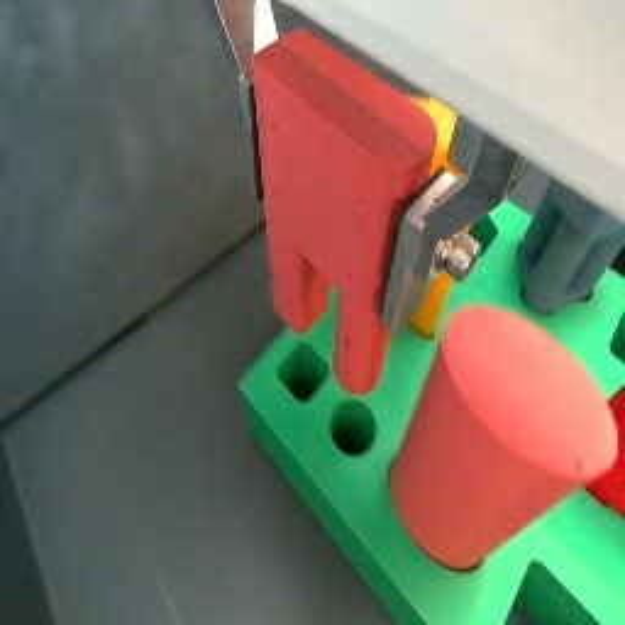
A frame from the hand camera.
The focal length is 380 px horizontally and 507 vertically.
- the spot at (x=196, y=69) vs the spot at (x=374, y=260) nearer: spot at (x=374, y=260)
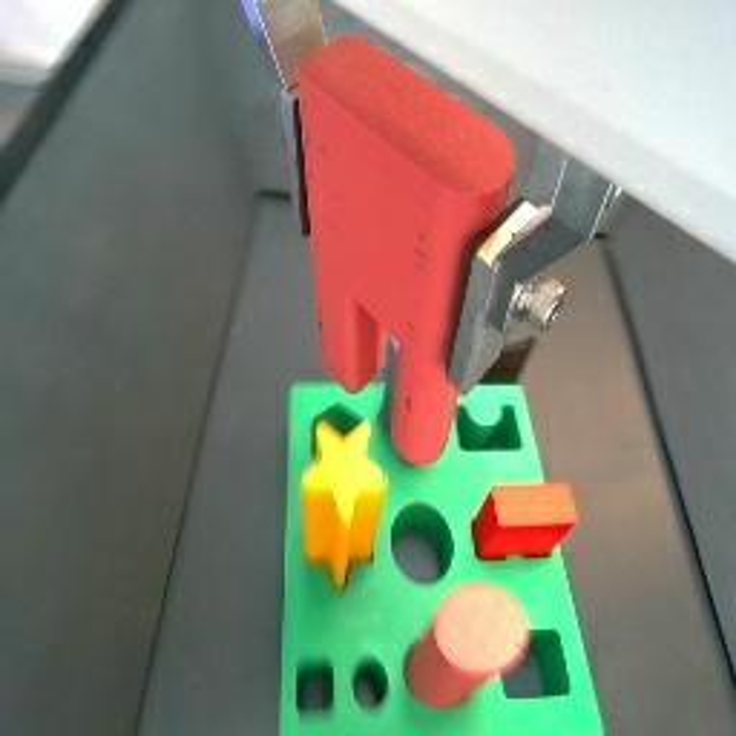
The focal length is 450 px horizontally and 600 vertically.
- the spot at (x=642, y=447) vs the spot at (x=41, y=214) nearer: spot at (x=41, y=214)
